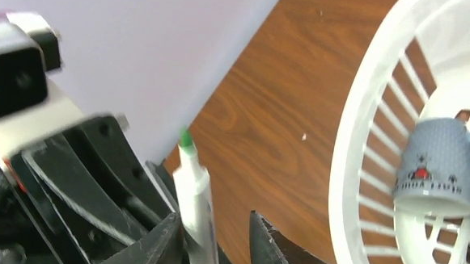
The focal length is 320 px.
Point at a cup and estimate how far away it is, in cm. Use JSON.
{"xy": [433, 178], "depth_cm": 28.5}
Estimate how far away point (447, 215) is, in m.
0.319
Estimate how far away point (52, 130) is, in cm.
18.4
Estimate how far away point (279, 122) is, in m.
0.498
